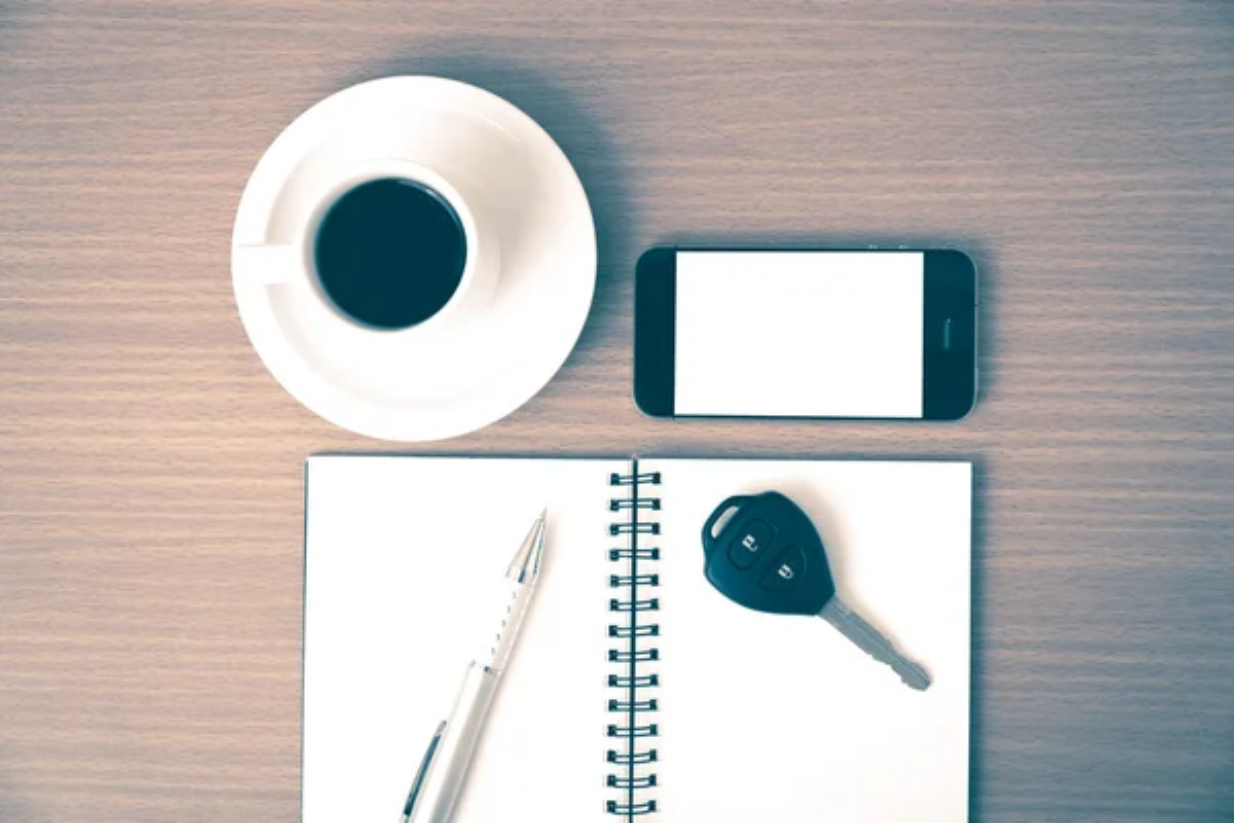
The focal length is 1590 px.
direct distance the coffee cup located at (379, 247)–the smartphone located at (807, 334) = 16 centimetres.
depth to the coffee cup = 54 centimetres.
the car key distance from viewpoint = 58 centimetres.
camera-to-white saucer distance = 57 centimetres.
